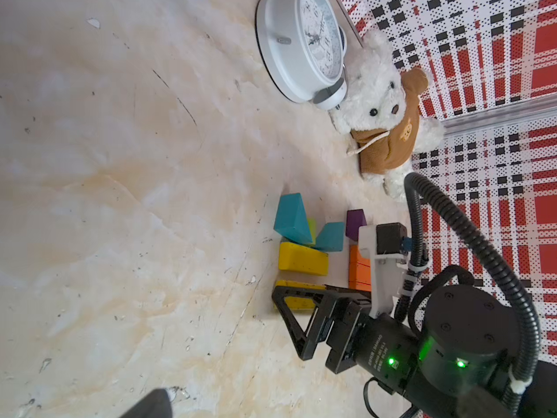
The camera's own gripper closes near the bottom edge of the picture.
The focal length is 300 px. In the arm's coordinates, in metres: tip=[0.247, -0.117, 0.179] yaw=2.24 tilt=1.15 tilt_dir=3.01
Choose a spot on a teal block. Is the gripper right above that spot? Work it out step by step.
Teal block: at (291, 218)
Going straight down, the gripper lands at: (81, 359)
Error right in the image ≈ 0.171 m
Error up in the image ≈ 0.119 m
Image right, in the arm's axes = (cos(yaw), sin(yaw)) = (cos(2.24), sin(2.24)) = (-0.620, 0.784)
Image up, in the arm's axes = (-sin(yaw), cos(yaw)) = (-0.784, -0.620)
Move = error right × image right + error up × image up = 0.171 × (-0.620, 0.784) + 0.119 × (-0.784, -0.620) = (-0.199, 0.060) m
Target = tip + move = (0.247, -0.117) + (-0.199, 0.060) = (0.048, -0.057) m
Length of the move = √((-0.199)² + 0.060²) = 0.208 m
Lined up (within 0.02 m)? 0.208 ≥ 0.02, so no
